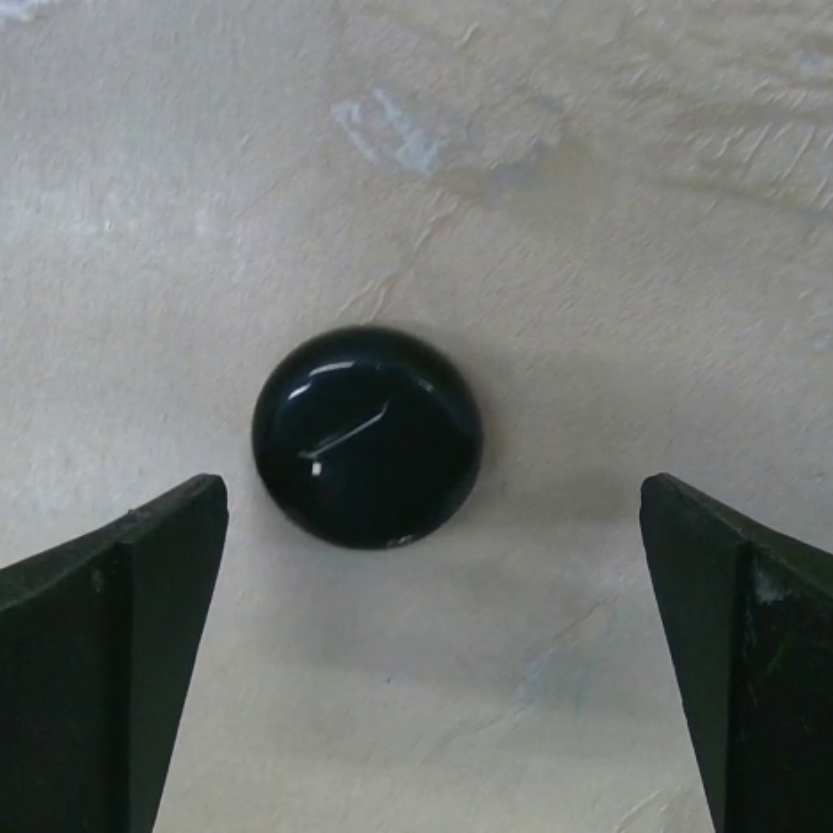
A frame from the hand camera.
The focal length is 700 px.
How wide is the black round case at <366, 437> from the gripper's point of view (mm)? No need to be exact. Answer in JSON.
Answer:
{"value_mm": 48}
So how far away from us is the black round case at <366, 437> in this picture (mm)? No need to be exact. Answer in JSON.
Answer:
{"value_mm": 144}
